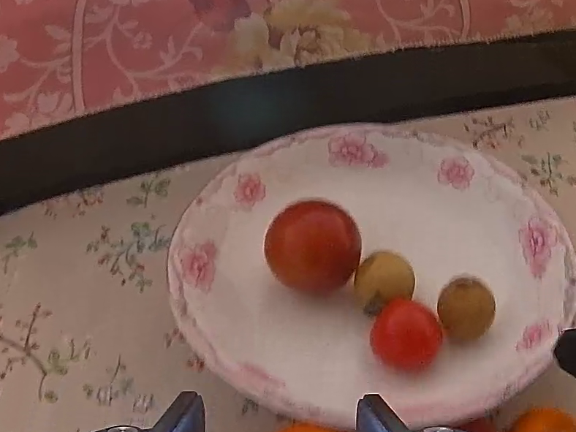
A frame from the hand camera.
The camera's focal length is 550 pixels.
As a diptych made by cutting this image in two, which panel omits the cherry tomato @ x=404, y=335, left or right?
Left
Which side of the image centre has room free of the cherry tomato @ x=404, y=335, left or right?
Left
